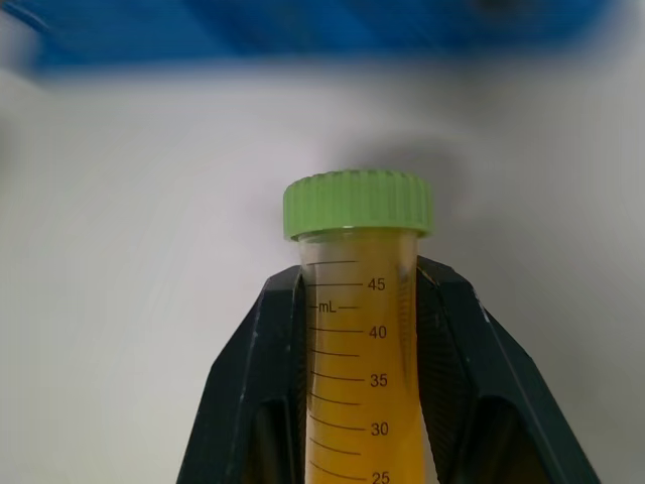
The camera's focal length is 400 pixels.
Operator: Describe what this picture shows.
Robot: A dark two-fingered gripper holds a capped, graduated tube with yellow-orange contents above a pale surface, with a blurry blue object at the top.
Operator: I'd like to know which is nearer the camera: the spot at column 382, row 246 or the spot at column 464, row 379.
Robot: the spot at column 464, row 379
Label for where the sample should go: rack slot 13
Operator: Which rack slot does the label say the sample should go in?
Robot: Slot 13
Operator: The spot at column 356, row 231: more than 150 mm from the lens or not? Return a boolean.
Robot: false
Operator: Estimate the distance between the camera and the yellow tube at pixel column 360, row 334.
Robot: approximately 82 mm
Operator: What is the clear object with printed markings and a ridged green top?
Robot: It is a plastic screw-cap tube with volume markings in mL.
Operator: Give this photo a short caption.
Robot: Gripper holding a graduated tube
Operator: the depth at the spot at column 527, row 361?
Robot: approximately 63 mm
